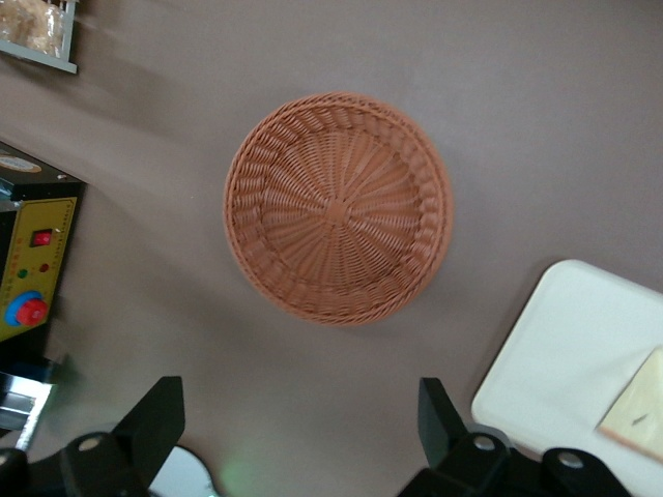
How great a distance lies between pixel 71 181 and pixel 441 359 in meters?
0.602

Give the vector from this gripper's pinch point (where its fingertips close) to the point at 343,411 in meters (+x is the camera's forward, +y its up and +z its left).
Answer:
(0.456, -0.191, -0.026)

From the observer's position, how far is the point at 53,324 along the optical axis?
685 millimetres

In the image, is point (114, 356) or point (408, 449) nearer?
point (408, 449)

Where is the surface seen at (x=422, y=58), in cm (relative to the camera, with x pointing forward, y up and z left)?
(50.2, 24.5, -11.0)

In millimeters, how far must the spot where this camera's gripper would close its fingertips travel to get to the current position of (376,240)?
392

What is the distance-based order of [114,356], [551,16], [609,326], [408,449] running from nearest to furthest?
[551,16] < [609,326] < [408,449] < [114,356]

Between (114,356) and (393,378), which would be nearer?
(393,378)

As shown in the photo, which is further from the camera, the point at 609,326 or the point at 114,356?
the point at 114,356

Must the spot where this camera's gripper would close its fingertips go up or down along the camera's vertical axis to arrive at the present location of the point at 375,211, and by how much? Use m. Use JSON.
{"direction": "up", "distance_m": 0.108}

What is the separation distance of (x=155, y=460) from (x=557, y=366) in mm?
559

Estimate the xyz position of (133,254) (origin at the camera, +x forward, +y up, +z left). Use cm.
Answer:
(63.0, 0.0, 31.7)

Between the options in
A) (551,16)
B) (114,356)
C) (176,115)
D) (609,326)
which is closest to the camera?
(551,16)

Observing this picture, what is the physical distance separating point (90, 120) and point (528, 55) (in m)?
0.612

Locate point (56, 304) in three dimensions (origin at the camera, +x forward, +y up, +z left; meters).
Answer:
(0.675, -0.086, 0.470)

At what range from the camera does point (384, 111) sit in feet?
1.530

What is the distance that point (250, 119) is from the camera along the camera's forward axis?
1.822 ft

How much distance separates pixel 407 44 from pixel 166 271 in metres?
0.475

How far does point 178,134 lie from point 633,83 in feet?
1.920

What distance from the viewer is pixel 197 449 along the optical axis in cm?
68.3

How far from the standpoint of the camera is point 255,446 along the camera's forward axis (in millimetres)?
661

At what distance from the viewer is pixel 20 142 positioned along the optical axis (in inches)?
24.66

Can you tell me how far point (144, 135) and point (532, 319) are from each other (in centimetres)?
60.8

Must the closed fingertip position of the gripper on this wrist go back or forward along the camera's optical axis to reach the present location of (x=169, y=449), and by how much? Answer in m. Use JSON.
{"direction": "back", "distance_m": 0.025}

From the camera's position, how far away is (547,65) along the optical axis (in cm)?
47.9

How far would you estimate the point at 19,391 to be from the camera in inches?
25.18

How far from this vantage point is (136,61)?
568 millimetres
